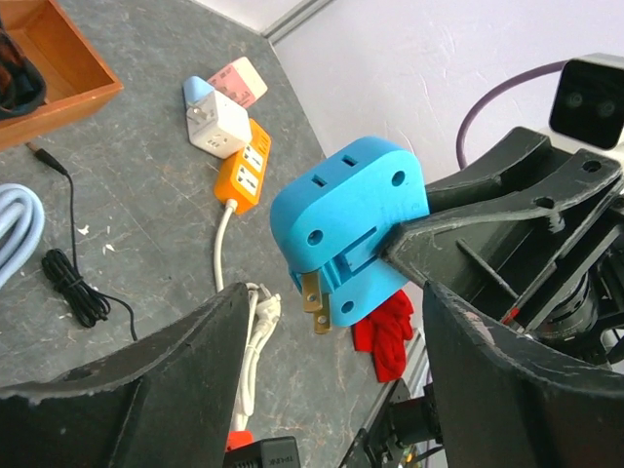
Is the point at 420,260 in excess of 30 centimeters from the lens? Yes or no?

No

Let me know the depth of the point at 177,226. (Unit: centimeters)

About 45.9 centimeters

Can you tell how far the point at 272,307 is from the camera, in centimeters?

About 47.6 centimeters

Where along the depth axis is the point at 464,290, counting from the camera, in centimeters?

About 18.9 centimeters

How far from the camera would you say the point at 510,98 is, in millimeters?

About 773 millimeters

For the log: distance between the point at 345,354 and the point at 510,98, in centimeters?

About 56.3 centimeters

